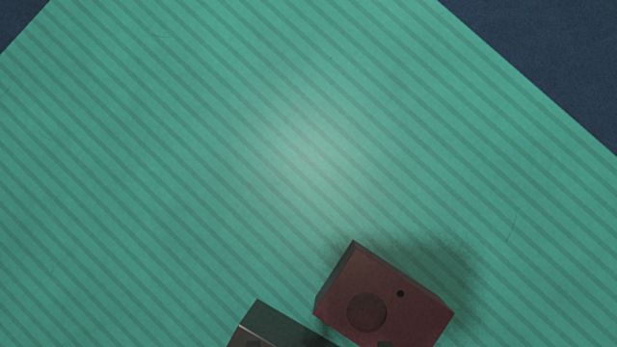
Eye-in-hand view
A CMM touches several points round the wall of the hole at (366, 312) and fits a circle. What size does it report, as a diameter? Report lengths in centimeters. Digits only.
3

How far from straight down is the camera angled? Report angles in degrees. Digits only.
4

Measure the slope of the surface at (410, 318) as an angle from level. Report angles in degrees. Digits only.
0

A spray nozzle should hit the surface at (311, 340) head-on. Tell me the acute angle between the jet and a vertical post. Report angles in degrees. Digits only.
90

